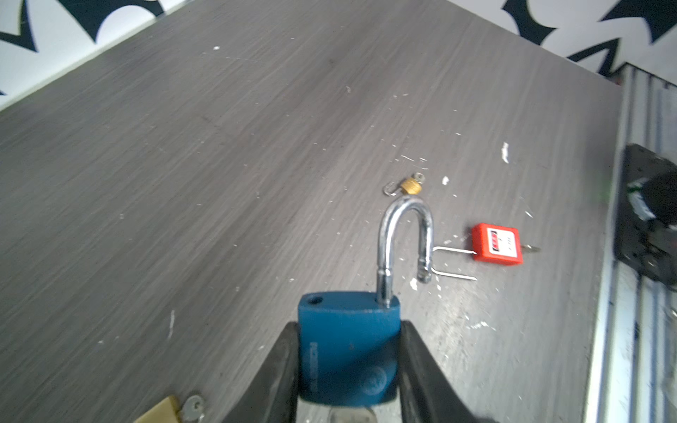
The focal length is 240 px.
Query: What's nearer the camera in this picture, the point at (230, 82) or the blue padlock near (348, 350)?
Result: The blue padlock near (348, 350)
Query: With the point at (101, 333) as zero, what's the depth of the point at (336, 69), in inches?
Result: 6.5 inches
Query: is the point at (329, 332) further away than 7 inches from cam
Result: No
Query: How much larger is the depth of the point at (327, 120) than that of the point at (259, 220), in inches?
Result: 2.6 inches
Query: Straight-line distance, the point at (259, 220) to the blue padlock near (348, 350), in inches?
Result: 8.3 inches
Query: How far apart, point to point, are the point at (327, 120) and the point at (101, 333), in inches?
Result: 12.5 inches
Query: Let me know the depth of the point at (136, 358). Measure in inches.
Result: 8.2 inches
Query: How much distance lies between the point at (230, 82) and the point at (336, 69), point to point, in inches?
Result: 6.3 inches
